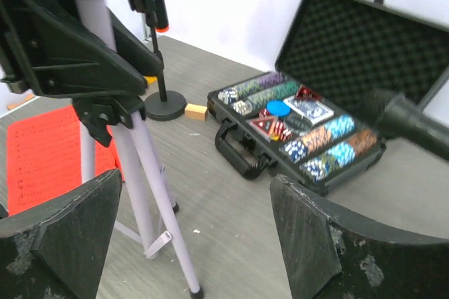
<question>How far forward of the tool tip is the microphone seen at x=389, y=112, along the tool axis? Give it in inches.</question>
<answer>6.2</answer>
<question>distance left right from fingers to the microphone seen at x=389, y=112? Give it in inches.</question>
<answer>right: 8.7</answer>
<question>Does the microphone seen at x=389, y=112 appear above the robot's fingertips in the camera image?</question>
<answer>yes</answer>
